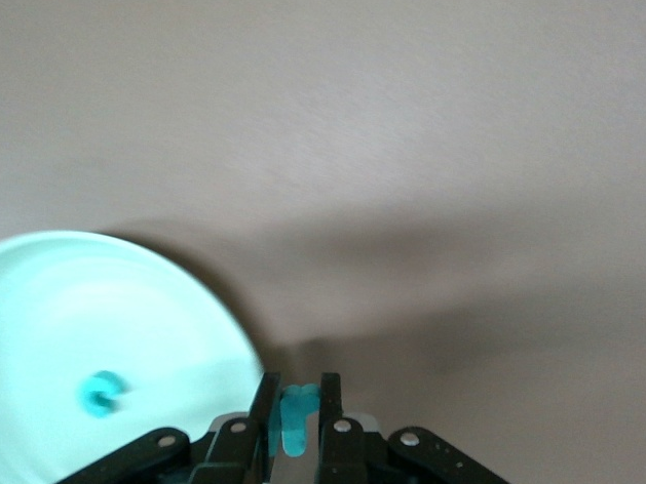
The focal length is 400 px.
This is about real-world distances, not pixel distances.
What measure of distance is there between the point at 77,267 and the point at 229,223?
0.274ft

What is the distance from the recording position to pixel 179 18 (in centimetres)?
19.3

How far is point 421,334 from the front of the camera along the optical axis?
0.202 meters

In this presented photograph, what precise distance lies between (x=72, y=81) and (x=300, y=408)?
197 mm

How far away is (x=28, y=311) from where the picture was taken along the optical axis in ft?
0.709

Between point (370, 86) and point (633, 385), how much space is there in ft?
0.640

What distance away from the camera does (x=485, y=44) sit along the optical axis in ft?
0.592

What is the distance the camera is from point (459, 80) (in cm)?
18.4

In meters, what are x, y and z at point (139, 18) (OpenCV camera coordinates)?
(-0.090, -0.110, 0.196)

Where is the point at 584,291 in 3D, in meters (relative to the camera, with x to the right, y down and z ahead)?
(0.127, 0.024, 0.190)

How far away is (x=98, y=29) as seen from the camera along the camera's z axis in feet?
0.651

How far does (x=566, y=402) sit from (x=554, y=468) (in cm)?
3.7

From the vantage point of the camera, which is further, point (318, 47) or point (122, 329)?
point (122, 329)

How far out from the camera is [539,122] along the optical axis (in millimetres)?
182

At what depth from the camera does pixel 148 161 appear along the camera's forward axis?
0.672 feet

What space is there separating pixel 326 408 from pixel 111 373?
0.146 meters

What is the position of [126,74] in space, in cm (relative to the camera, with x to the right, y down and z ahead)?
(-9.9, -8.5, 20.0)

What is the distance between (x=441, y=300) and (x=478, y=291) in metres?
0.018

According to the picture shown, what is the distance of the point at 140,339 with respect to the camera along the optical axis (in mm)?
210

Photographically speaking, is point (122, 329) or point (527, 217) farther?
point (122, 329)

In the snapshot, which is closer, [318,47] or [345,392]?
[318,47]
